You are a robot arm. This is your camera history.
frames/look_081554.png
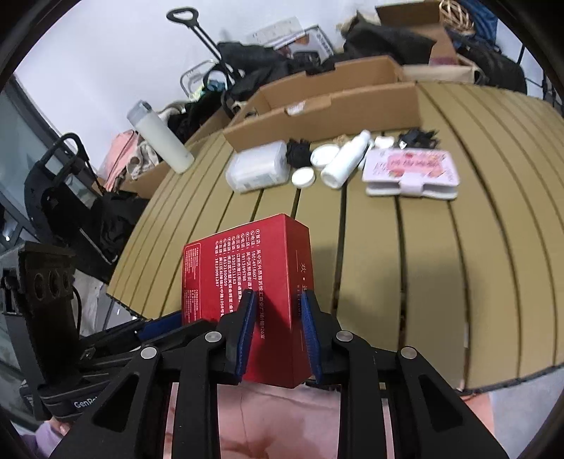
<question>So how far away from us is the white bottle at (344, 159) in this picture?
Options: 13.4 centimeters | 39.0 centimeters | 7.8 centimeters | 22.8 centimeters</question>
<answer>22.8 centimeters</answer>
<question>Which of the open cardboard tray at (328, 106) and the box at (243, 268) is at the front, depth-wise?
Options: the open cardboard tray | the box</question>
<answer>the box</answer>
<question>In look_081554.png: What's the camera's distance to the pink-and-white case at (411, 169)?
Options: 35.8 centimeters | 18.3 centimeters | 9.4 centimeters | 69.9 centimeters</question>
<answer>18.3 centimeters</answer>
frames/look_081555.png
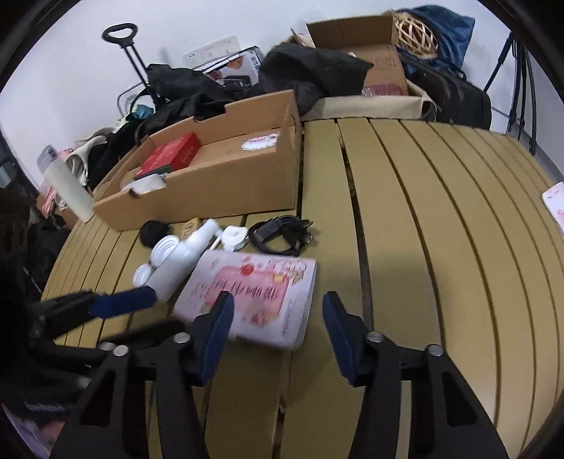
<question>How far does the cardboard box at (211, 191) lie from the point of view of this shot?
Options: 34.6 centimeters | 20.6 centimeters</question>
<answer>20.6 centimeters</answer>
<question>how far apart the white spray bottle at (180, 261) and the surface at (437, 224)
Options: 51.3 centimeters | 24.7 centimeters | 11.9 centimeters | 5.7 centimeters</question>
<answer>24.7 centimeters</answer>
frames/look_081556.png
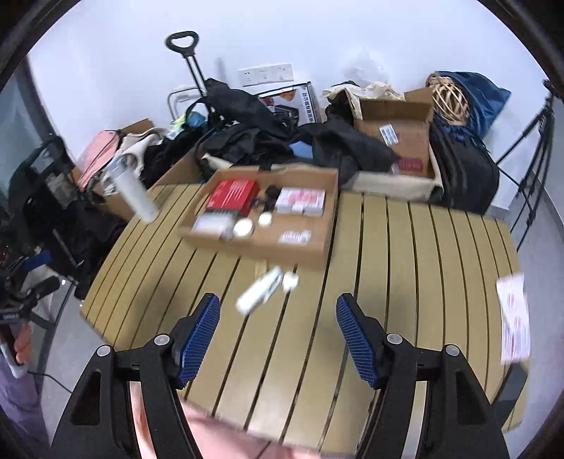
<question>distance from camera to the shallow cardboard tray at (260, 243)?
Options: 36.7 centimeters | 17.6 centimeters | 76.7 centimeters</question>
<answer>36.7 centimeters</answer>
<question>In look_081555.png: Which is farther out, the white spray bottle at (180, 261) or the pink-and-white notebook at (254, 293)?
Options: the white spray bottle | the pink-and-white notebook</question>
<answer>the white spray bottle</answer>
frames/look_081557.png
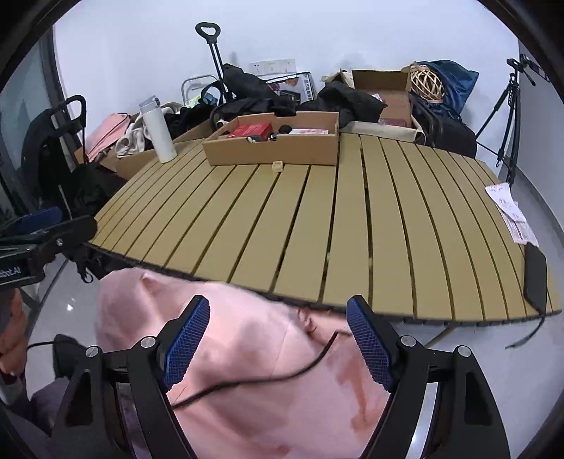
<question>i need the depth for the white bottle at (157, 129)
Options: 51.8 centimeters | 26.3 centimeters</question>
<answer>51.8 centimeters</answer>
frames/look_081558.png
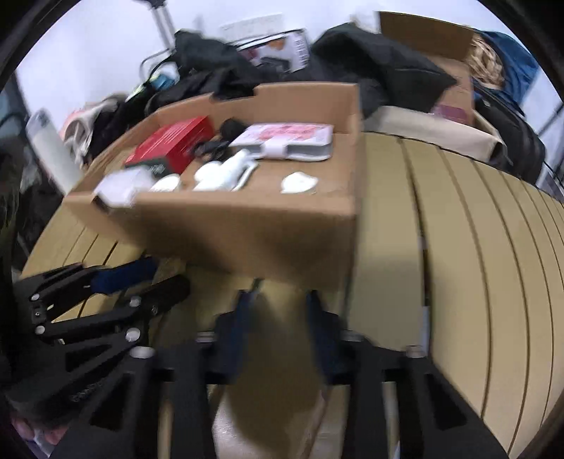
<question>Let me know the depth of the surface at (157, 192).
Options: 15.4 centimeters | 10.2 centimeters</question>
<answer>10.2 centimeters</answer>
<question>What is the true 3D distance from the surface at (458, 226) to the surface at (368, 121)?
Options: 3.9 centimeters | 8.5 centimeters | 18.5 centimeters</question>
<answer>18.5 centimeters</answer>
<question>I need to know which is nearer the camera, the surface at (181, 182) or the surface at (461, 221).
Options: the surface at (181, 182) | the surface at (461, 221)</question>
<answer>the surface at (461, 221)</answer>
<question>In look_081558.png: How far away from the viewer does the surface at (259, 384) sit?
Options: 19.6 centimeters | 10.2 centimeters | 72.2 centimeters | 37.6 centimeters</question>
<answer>10.2 centimeters</answer>
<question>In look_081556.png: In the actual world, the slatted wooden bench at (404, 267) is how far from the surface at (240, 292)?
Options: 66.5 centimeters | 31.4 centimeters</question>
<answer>31.4 centimeters</answer>
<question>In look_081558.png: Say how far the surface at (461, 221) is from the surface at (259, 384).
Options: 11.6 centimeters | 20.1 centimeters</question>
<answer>20.1 centimeters</answer>
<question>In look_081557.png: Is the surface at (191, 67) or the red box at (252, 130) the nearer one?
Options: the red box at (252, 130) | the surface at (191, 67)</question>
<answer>the red box at (252, 130)</answer>
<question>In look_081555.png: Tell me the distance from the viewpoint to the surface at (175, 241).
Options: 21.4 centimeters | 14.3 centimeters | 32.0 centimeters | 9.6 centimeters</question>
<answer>21.4 centimeters</answer>
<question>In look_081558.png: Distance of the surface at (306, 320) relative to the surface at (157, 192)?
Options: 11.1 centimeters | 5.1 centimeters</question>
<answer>11.1 centimeters</answer>
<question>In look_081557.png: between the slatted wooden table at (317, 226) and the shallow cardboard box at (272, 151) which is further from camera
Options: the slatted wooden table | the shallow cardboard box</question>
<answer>the shallow cardboard box</answer>
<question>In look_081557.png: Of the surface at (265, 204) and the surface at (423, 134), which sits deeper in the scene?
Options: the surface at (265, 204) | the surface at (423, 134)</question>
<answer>the surface at (423, 134)</answer>
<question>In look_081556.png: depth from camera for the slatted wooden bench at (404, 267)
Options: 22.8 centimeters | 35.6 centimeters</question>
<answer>35.6 centimeters</answer>
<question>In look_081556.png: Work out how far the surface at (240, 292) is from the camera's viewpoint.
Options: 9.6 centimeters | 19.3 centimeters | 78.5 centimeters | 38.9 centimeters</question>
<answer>38.9 centimeters</answer>
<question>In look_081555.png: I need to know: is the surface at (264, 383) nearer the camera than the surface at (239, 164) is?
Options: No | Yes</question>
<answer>Yes</answer>
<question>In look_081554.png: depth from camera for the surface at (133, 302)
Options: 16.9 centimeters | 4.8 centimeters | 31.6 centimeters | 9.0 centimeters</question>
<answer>31.6 centimeters</answer>
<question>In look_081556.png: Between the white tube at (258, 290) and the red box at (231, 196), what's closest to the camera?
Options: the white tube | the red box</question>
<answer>the white tube</answer>
